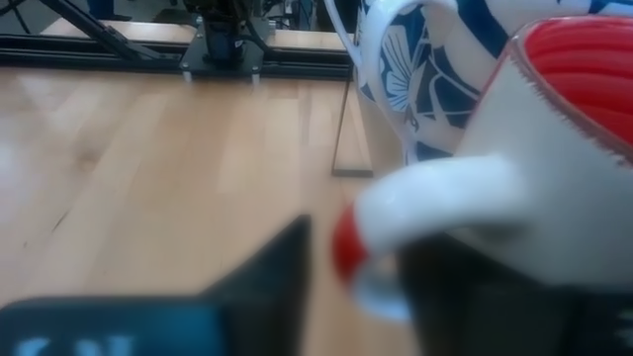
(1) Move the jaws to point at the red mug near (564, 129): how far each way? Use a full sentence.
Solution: To point right at the red mug near (564, 129), I need to shift 3.2 centimetres to the right and 4.4 centimetres up.
